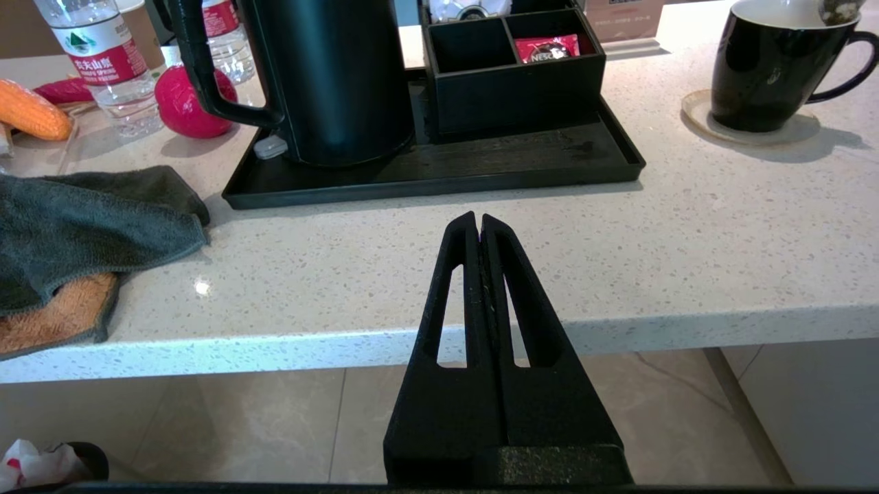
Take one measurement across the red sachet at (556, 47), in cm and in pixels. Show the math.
Actual span ≈ 6.2 cm
Endpoints: (517, 51), (578, 45)
Span in pixels = sqrt((578 - 517)^2 + (51 - 45)^2) = 61 px
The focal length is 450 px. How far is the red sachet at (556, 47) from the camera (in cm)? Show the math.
Depth = focal length * actual span / span in pixels = 450 * 6.2 / 61 = 45.7 cm
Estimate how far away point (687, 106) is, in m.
0.458
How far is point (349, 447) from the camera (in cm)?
107.1
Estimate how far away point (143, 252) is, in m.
0.318
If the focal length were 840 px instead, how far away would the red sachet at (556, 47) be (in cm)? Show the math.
Depth = focal length * actual span / span in pixels = 840 * 6.2 / 61 = 85.4 cm
